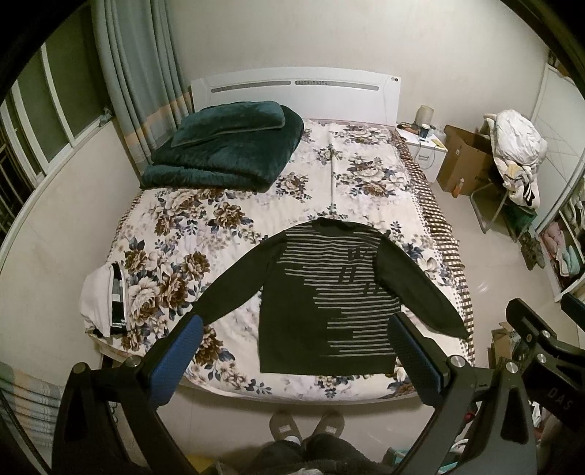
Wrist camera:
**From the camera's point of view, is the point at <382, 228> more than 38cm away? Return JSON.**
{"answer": true}

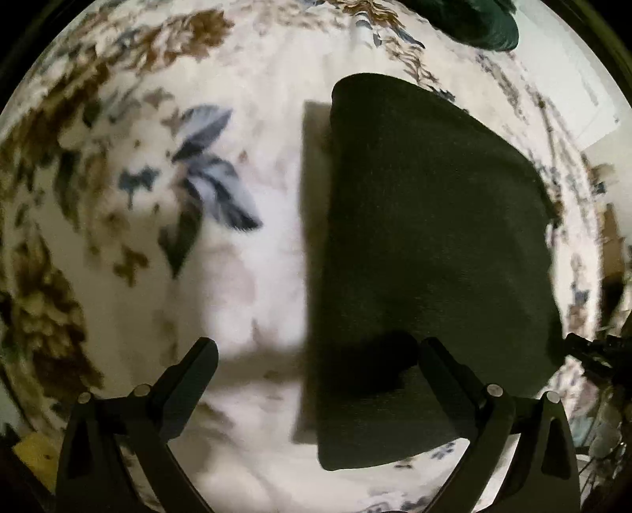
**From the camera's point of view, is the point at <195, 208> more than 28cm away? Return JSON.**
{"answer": false}

